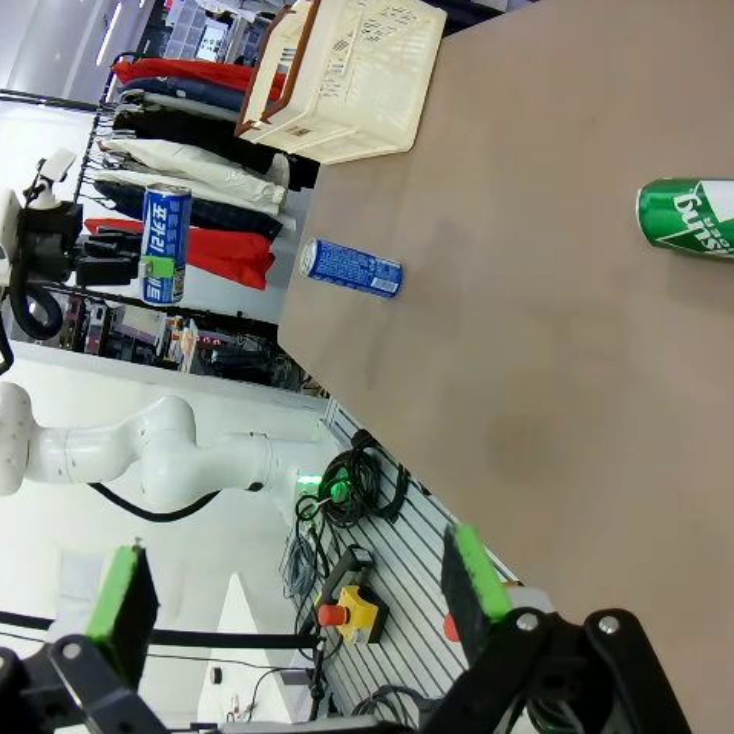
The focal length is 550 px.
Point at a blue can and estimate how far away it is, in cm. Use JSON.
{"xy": [167, 201], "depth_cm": 53.6}
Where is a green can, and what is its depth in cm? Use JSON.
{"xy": [733, 219], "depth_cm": 25.2}
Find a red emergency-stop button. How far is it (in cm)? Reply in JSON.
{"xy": [331, 615], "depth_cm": 84.0}
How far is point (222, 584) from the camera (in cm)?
239.2
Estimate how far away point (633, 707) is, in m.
0.070
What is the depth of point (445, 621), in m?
0.650
